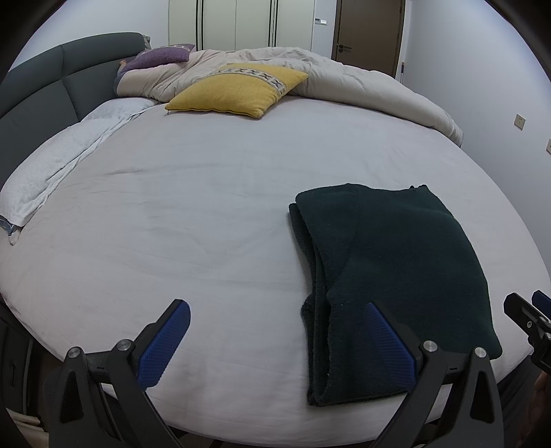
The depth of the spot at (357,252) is 0.184 m.
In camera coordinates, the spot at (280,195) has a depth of 0.290 m.
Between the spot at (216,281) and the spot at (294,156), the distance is 0.276 m.
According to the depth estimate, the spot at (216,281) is 0.199 m from the camera.
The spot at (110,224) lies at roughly 0.243 m from the camera.
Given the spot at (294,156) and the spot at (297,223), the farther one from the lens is the spot at (294,156).
